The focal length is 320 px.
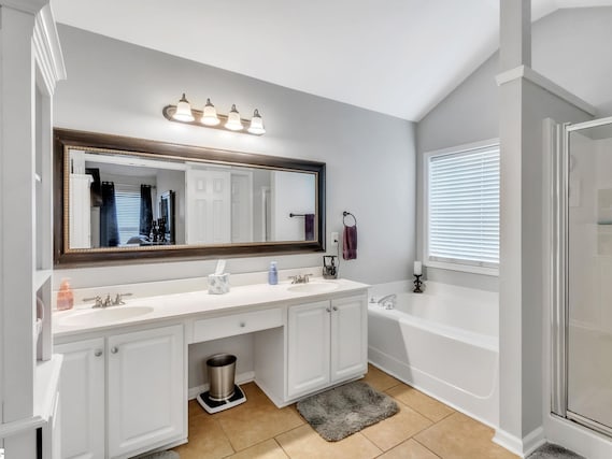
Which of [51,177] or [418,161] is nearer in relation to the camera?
[51,177]

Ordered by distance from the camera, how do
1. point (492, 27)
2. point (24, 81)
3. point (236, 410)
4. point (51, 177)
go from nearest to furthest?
point (24, 81) < point (51, 177) < point (236, 410) < point (492, 27)

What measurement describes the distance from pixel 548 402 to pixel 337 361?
1.33 meters

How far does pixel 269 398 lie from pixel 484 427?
1.46 m

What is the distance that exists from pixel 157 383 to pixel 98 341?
389mm

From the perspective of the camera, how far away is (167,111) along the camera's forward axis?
2.27 meters

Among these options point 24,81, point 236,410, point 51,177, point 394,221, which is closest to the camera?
point 24,81

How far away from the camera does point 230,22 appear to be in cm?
215

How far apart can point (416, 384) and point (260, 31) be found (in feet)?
9.44

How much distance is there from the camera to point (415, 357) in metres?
2.47

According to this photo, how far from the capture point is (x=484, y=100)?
3023mm

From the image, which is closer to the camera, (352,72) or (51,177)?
(51,177)

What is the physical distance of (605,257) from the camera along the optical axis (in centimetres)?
189

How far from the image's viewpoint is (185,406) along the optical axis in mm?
1850

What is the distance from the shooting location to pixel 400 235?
3.58 metres

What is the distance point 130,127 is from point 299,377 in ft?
6.79

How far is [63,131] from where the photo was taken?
77.4 inches

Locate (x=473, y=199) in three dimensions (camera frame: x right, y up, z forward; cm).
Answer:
(174, 31, 321)

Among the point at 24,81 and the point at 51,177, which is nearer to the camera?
the point at 24,81

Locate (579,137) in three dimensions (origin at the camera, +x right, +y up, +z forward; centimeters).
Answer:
(165, 56, 185)

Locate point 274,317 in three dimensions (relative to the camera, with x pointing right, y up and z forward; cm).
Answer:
(-21, -59, 214)

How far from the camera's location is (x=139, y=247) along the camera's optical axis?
2202 millimetres

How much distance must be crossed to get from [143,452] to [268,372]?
0.90 metres
